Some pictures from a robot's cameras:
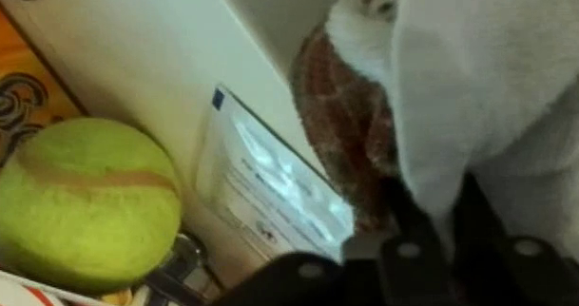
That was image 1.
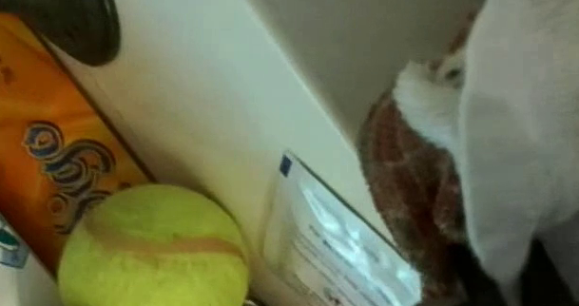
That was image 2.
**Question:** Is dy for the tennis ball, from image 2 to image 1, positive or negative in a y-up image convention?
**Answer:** Positive.

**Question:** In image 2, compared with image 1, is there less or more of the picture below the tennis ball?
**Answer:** Less.

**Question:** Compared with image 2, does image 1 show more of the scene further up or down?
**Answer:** Down.

